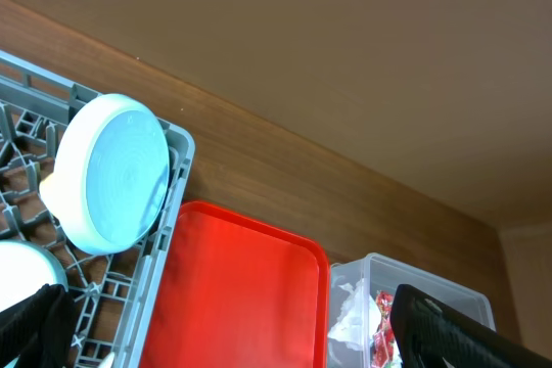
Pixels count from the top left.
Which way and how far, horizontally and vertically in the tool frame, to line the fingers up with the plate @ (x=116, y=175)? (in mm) left by 125 millimetres and down by 74 millimetres
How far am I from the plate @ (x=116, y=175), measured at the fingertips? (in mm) 290 millimetres
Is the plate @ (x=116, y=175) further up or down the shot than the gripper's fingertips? up
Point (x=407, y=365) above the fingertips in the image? no
